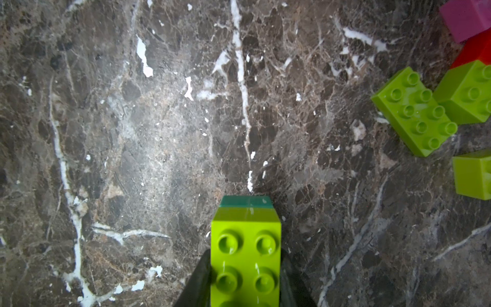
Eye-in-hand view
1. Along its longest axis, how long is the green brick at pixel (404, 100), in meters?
~0.06 m
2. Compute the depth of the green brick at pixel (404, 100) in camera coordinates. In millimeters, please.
~138 mm
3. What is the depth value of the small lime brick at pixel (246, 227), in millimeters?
~79 mm
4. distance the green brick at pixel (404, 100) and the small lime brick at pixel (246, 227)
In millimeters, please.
~159 mm
